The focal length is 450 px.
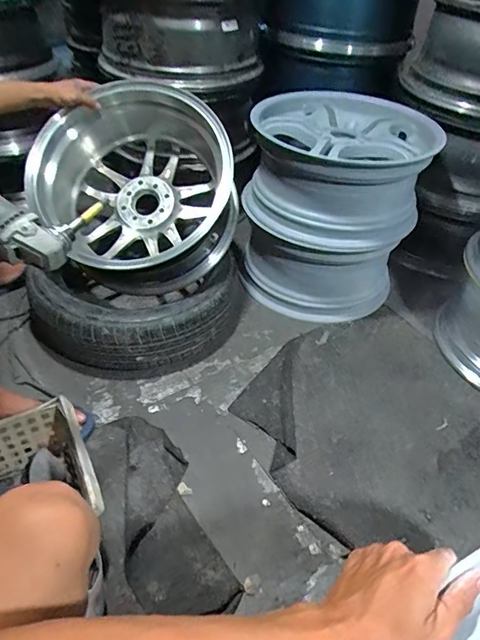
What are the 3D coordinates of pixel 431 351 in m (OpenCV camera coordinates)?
(0.482, 0.080, 1.138)

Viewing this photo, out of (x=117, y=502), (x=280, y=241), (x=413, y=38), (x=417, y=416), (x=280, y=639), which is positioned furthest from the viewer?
(x=413, y=38)

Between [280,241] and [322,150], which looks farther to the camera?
[280,241]

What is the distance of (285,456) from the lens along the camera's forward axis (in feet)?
2.974

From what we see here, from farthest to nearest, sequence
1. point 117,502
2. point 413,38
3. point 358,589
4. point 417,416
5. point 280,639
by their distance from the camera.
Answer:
point 413,38, point 417,416, point 117,502, point 358,589, point 280,639

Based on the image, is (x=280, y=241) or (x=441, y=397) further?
(x=280, y=241)

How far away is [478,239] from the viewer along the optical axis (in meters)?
1.092

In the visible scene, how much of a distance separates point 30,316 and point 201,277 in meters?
0.442

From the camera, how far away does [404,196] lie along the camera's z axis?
109.0 cm

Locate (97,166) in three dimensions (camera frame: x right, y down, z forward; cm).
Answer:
(-40.5, -43.4, 128.6)

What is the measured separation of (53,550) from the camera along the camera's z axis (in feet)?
1.215

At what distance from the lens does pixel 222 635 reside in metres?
0.306

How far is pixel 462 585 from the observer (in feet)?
1.128

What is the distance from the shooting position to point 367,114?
116.8 cm

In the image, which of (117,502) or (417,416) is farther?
(417,416)

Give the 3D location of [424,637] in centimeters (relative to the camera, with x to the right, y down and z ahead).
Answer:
(12.9, 22.2, 31.7)

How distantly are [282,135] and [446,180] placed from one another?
0.473 m

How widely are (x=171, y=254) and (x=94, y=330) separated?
23.4 cm

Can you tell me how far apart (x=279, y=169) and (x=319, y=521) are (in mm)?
779

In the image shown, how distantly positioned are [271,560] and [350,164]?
830 millimetres

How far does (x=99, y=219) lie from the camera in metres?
1.215

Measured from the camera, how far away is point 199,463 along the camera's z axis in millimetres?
888

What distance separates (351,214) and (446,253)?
44.8cm
